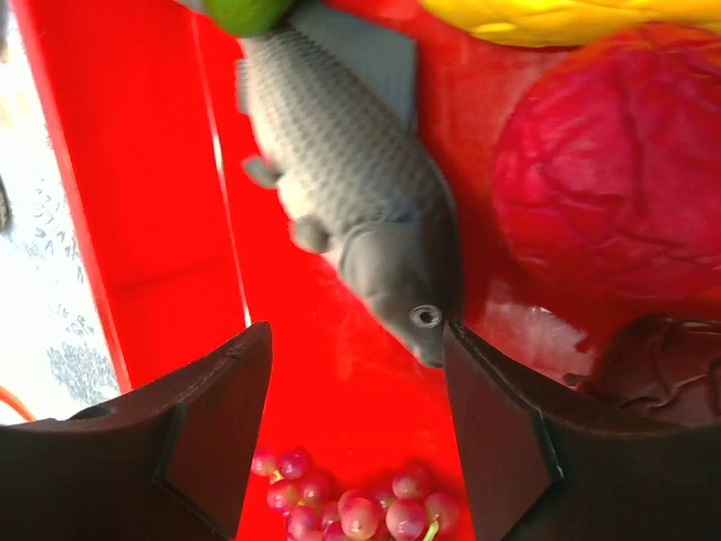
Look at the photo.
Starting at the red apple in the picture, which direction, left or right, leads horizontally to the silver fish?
Left.

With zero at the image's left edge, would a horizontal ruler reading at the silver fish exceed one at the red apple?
No.

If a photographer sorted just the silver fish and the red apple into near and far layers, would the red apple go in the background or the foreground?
The foreground.

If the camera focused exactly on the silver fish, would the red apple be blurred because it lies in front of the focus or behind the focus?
In front of the focus.

